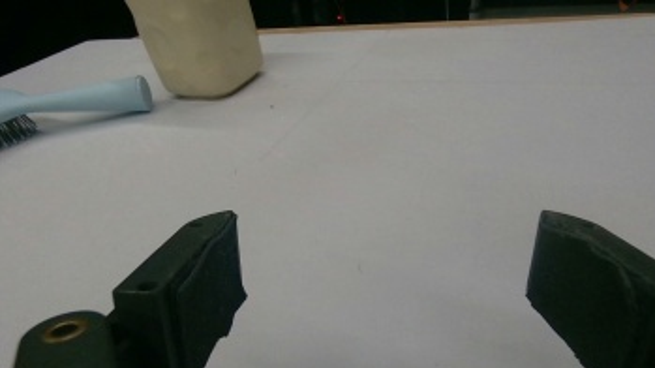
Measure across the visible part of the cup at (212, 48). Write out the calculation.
Actual span ≈ 9.6 cm
Endpoints: (147, 48), (259, 48)
Apparent span = 259 − 147 = 112 px
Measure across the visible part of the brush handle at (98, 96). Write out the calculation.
Actual span ≈ 10.2 cm
Endpoints: (25, 103), (148, 92)
Apparent span = √((148 − 25)² + (103 − 92)²) = 123 px
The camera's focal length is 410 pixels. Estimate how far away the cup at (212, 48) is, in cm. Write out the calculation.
Depth = focal length × actual span / apparent span = 410 × 9.6 / 112 = 35.1 cm
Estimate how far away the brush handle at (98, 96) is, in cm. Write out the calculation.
Depth = focal length × actual span / apparent span = 410 × 10.2 / 123 = 34.0 cm
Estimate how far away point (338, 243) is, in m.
0.20
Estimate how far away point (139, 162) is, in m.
0.30
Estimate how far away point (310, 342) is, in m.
0.16
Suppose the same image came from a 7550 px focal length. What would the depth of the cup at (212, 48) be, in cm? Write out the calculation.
Depth = focal length × actual span / apparent span = 7550 × 9.6 / 112 = 647.1 cm
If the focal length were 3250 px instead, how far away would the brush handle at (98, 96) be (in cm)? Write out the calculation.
Depth = focal length × actual span / apparent span = 3250 × 10.2 / 123 = 269.5 cm
